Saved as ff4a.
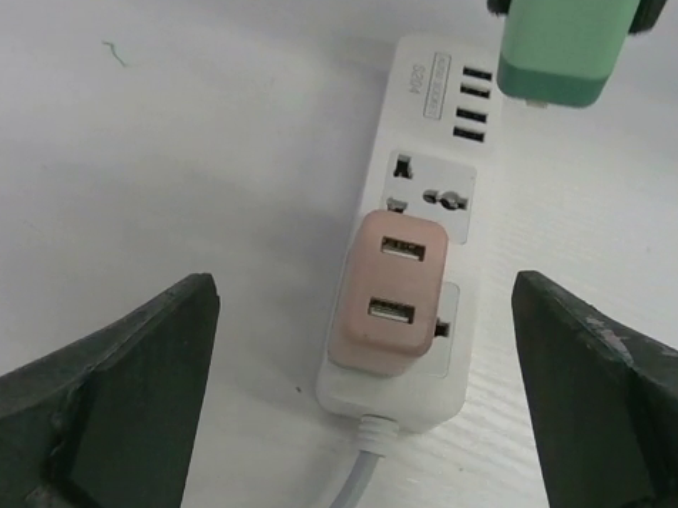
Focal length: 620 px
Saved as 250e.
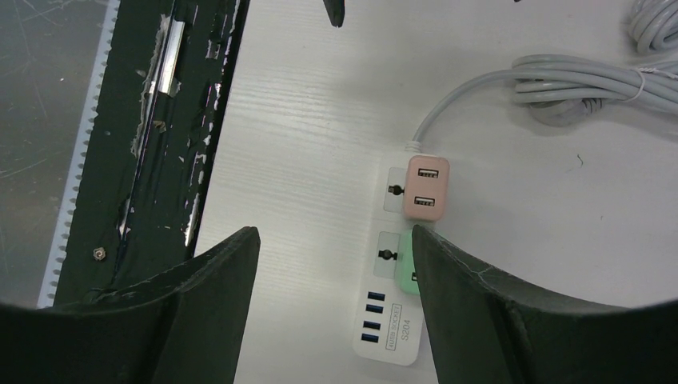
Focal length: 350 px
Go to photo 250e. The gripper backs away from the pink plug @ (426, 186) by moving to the left.
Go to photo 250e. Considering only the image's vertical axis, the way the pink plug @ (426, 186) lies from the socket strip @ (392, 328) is up.
